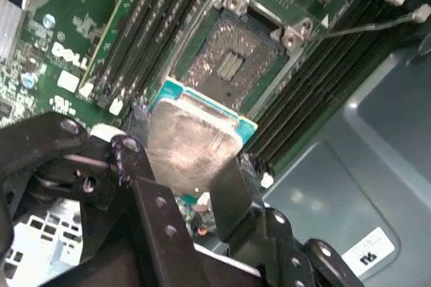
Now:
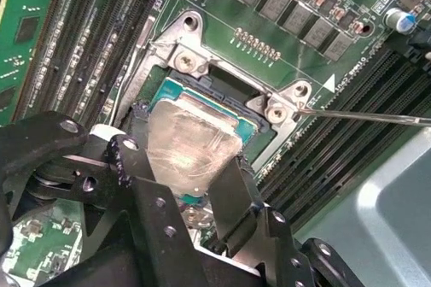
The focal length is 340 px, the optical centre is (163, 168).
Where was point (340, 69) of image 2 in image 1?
[332, 11]
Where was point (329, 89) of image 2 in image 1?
[324, 25]
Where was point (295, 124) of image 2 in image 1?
[302, 50]
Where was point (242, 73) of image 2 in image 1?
[269, 12]
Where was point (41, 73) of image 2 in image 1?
[137, 12]
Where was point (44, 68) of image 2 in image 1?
[139, 8]
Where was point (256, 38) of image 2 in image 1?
out of view
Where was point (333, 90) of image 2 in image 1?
[327, 26]
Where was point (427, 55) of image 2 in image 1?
out of view
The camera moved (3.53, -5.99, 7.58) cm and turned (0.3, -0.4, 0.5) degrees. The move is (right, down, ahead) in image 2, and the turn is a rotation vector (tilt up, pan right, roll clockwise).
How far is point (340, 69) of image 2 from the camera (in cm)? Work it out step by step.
Match in image 1: (332, 11)
Lens distortion: small
With the camera's turn undone = (332, 11) rotated by (-0.3, 0.4, -0.5) degrees = (333, 11)
Shift in y = 11 − 69 = -58 px
Pixels from centre = 11 − 168 = -157 px
Depth = (focal length × move down − pixels from centre × move ahead) ÷ shift = (340 × (-5.99) − (-157) × 7.58) ÷ (-58) = (-2036.6 − (-1190.06)) ÷ (-58) = -846.54 ÷ (-58) = 14.6 cm
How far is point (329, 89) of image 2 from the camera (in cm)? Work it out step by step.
Match in image 1: (324, 25)
Lens distortion: small
With the camera's turn undone = (324, 25) rotated by (-0.3, 0.4, -0.5) degrees = (325, 25)
Shift in y = 25 − 89 = -64 px
Pixels from centre = 25 − 168 = -143 px
Depth = (focal length × move down − pixels from centre × move ahead) ÷ shift = (340 × (-5.99) − (-143) × 7.58) ÷ (-64) = (-2036.6 − (-1083.94)) ÷ (-64) = -952.66 ÷ (-64) = 14.9 cm
